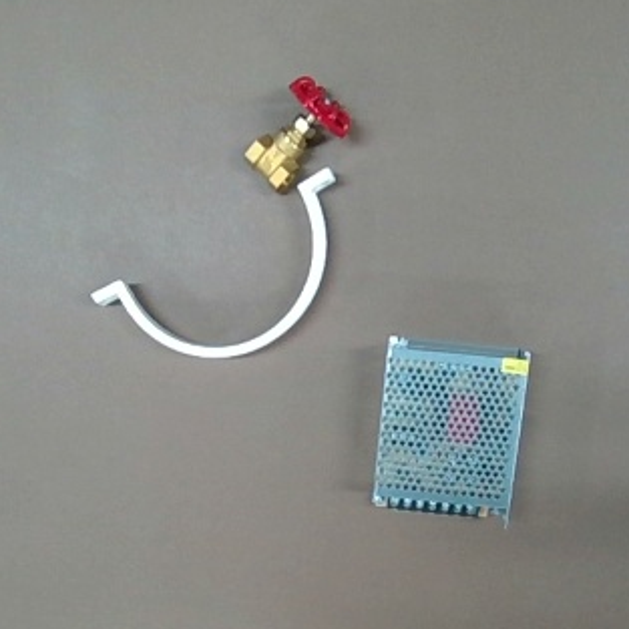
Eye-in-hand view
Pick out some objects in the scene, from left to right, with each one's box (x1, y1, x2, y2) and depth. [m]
1. white curved handle: [90, 169, 336, 360], 0.572 m
2. brass valve: [245, 76, 350, 193], 0.549 m

